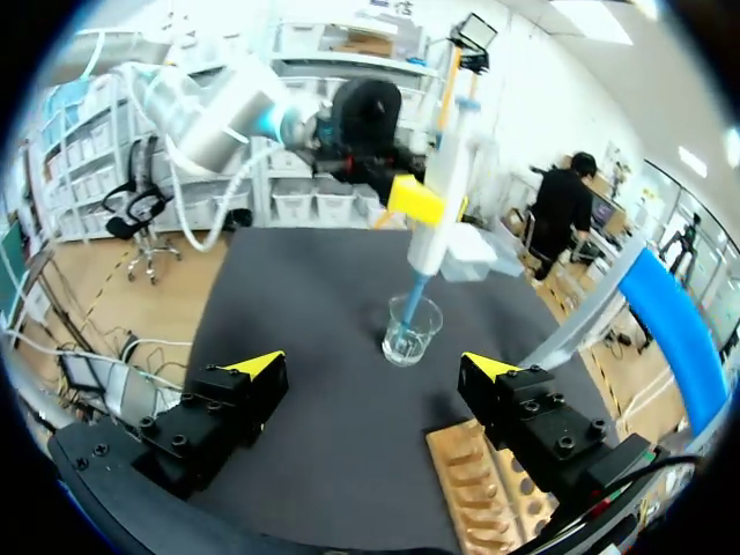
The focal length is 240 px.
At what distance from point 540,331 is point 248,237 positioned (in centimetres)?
65.2

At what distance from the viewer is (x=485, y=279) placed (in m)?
0.497

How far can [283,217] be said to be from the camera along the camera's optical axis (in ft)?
5.686

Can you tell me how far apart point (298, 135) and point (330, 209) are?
62.72 inches

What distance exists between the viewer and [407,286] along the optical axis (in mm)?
446

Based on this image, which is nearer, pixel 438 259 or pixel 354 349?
pixel 438 259

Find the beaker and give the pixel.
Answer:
(413, 330)

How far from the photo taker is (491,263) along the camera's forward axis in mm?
459

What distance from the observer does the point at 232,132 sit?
0.230m

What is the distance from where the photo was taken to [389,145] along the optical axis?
218 mm

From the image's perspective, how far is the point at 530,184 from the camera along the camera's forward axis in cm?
183.0

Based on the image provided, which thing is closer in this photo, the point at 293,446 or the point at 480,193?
the point at 293,446

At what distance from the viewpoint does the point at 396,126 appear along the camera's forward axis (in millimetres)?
217

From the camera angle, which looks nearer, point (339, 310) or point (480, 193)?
point (339, 310)

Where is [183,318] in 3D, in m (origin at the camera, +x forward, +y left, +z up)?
(1.076, 1.113, -0.282)

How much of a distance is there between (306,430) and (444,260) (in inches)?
15.45

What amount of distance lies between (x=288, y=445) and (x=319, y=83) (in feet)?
5.652

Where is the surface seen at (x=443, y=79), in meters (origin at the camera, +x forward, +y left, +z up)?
(1.196, -0.451, 1.254)
